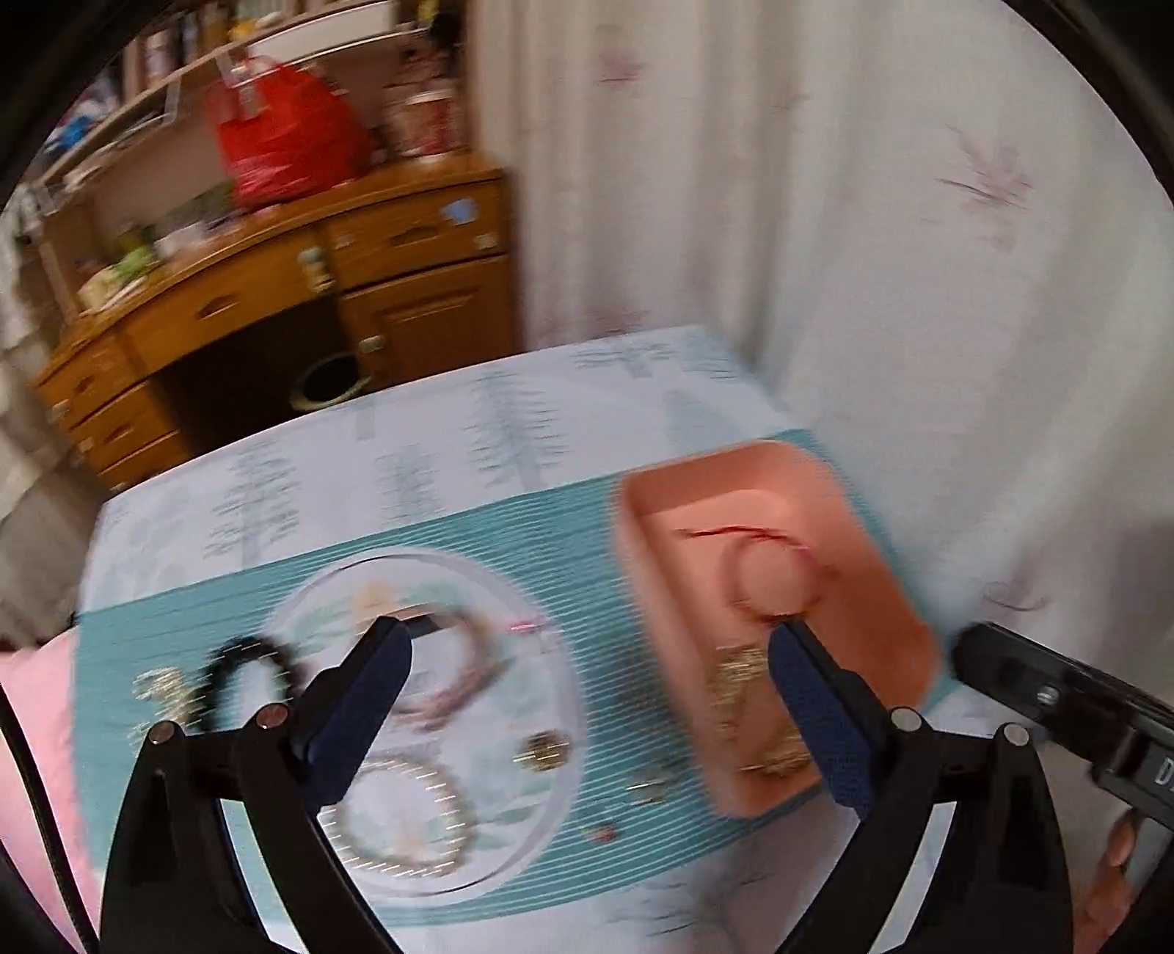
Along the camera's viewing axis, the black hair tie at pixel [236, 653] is twenty centimetres out.
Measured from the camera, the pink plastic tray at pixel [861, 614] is twenty-two centimetres away.
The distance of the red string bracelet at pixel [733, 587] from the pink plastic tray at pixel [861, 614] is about eight centimetres.
